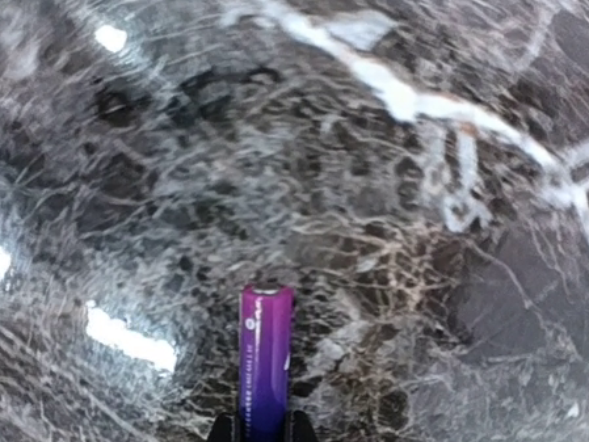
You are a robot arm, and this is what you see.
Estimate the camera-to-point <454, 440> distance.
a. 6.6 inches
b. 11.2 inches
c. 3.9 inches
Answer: c.
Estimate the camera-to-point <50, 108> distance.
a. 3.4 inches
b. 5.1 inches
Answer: a.
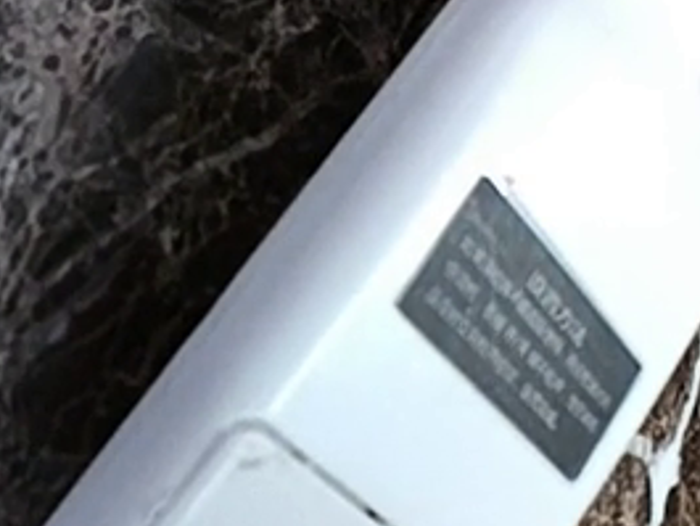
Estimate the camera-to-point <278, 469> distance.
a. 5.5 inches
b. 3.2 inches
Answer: b.
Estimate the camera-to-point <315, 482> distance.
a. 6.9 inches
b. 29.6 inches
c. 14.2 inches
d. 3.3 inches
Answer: d.
